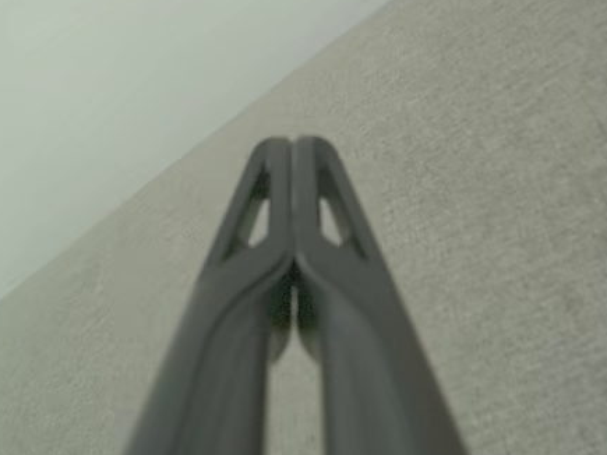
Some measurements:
whats closer to the camera the spot at (64, 73) or the spot at (53, 399) It's the spot at (53, 399).
camera to the spot at (582, 395) distance pls
I need it in m. It's 0.195 metres away.
what depth is the spot at (99, 73) at
I need it in m. 0.716 metres.
